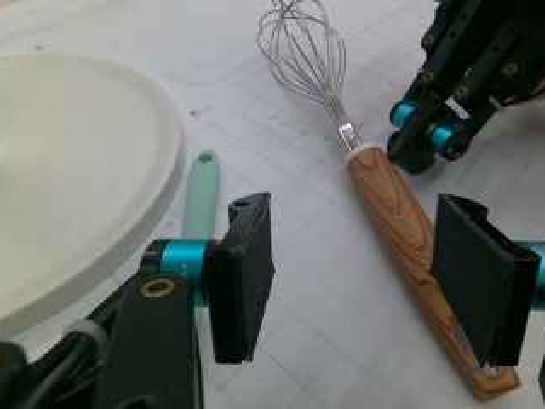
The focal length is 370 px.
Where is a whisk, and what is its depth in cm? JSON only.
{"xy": [302, 46], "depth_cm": 29.9}
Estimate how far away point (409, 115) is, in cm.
19.8
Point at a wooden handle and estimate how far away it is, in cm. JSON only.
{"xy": [401, 220], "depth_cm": 16.6}
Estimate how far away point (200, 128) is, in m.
0.23
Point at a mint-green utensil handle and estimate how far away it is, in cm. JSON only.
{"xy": [203, 190], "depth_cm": 19.2}
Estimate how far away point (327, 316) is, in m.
0.16
